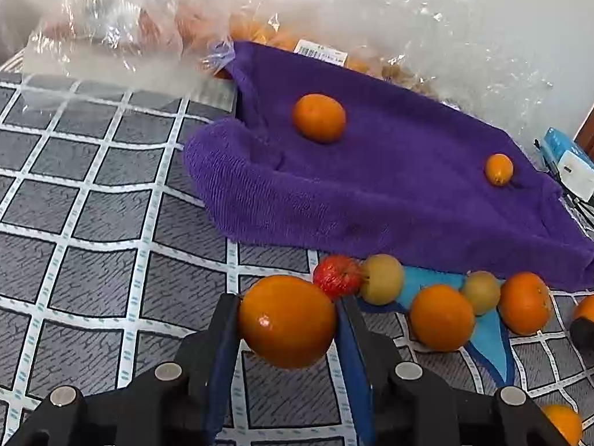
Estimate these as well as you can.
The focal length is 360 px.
(1) Sweeping your gaze down the frame from its upper edge, which would you notice first, the red fruit @ (338, 276) or the smaller oval orange fruit @ (319, 116)?
Solution: the smaller oval orange fruit
(2) If the image were displayed upside down on a monitor, which of the tangerine @ (287, 319) or the smaller oval orange fruit @ (319, 116) would a viewer see further up the screen?
Solution: the tangerine
